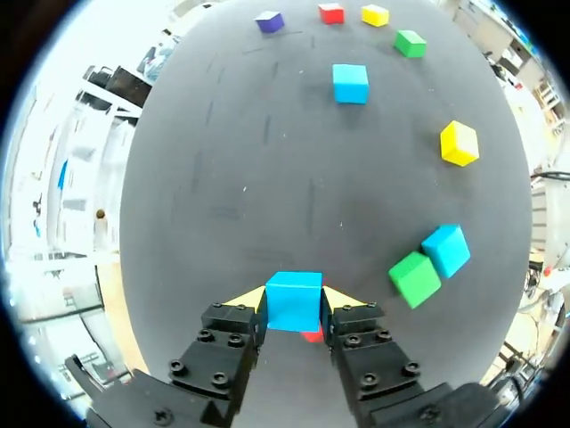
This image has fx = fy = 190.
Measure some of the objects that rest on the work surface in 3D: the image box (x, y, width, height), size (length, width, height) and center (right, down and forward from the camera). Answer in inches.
- green cube: [388, 251, 53, 58]; [1.5, 1.3, 1.1]; [4.0, 2.0, 4.7] in

